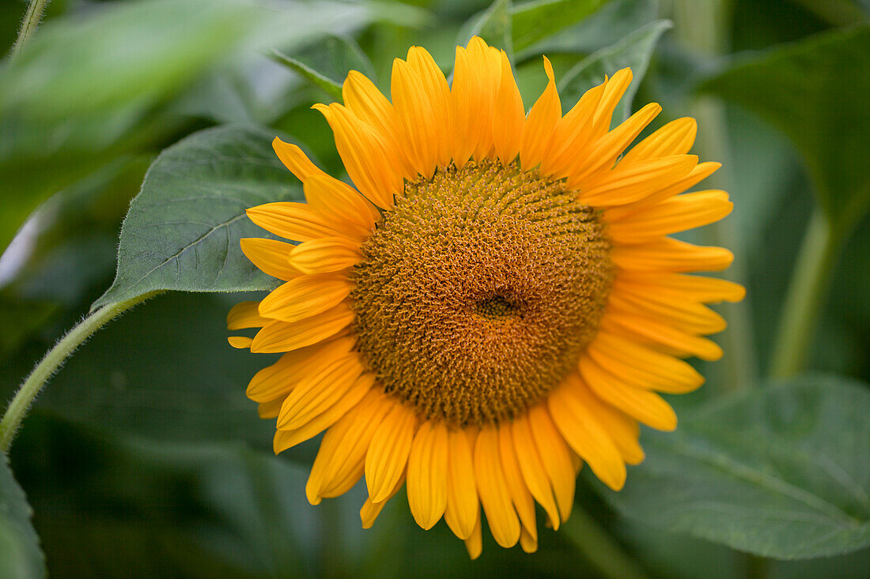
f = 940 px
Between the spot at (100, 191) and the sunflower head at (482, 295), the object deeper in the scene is the spot at (100, 191).
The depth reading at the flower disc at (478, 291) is 0.320 m.
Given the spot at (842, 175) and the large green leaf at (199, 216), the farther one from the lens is the spot at (842, 175).
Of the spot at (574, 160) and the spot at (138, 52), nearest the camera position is the spot at (138, 52).
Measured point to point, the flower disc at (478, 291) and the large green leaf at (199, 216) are 0.095 m apart.
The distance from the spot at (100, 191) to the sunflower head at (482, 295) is 0.201 m.
